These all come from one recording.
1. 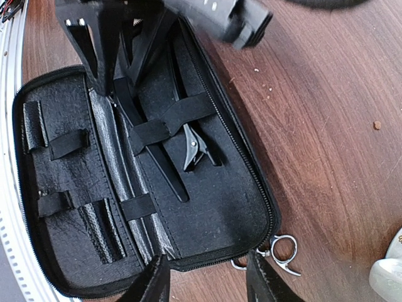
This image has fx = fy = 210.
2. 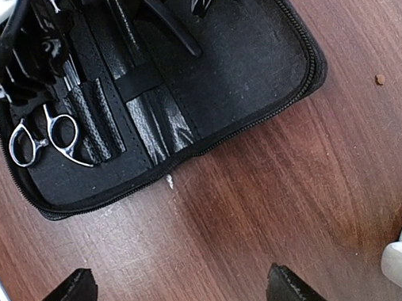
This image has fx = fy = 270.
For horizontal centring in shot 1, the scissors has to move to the left.
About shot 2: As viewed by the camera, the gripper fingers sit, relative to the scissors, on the right.
